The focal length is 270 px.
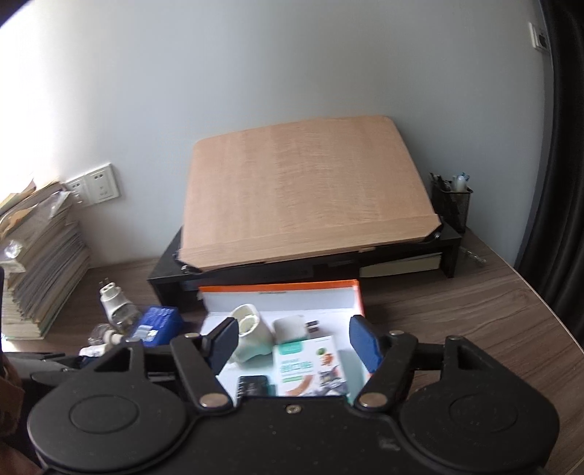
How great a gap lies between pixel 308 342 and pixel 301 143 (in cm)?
33.2

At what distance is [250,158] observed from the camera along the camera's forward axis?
0.450 metres

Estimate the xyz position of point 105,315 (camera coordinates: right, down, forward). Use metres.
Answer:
(-0.366, 0.117, 0.433)

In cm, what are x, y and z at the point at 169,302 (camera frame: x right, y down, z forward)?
(-20.6, 7.7, 42.1)

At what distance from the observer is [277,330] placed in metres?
0.326

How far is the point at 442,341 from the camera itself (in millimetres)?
304

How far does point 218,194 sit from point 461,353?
0.415 meters

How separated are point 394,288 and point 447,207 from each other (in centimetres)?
24.0

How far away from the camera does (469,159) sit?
0.514 metres

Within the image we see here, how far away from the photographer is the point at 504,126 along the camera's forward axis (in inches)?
18.22

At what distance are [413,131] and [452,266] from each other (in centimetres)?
29.3

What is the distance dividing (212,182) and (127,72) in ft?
1.104

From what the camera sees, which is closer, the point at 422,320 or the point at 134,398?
the point at 134,398

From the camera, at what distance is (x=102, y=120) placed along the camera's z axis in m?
0.440

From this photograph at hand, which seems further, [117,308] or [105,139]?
[105,139]

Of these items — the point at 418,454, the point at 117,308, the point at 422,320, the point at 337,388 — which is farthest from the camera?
the point at 117,308

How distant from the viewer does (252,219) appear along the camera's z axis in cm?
40.1

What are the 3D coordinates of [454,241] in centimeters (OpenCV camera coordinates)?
(25.0, -2.3, 36.8)

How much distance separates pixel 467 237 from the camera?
1.624 ft

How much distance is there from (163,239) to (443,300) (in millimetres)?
591

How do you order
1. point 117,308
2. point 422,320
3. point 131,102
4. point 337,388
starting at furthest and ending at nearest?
point 131,102 > point 117,308 > point 422,320 > point 337,388

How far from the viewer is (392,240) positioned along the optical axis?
35.1 centimetres

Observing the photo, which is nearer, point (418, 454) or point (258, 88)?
point (418, 454)
